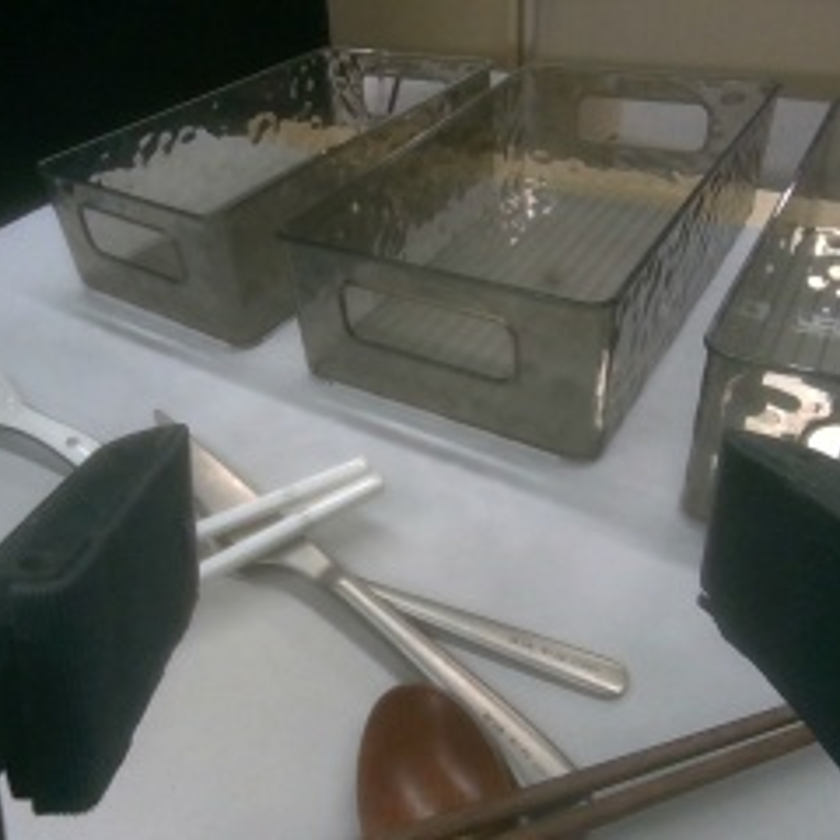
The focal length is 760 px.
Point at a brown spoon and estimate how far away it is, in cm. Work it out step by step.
Position in the image: (428, 768)
Edges: (359, 770), (478, 731)
Apparent size = √((478 - 359)² + (770 - 731)²) = 125 px
True size ≈ 3.5 cm
Depth = focal length × true size / apparent size = 760 × 3.5 / 125 = 21.3 cm
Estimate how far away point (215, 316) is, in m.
0.40
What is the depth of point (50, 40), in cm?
57.5
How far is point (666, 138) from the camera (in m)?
0.47
